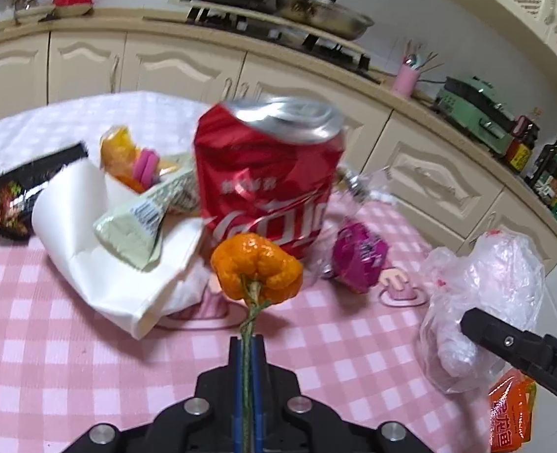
<question>Give me the range from the camera to the spot at x=462, y=178. [inches]</question>
<answer>about 29.6 inches</answer>
<question>Give me the range from the camera to the spot at x=228, y=371. [inches]</question>
<answer>about 3.6 inches</answer>
<question>Give me the range from the camera to the spot at x=401, y=148. [inches]</question>
<answer>about 30.2 inches</answer>
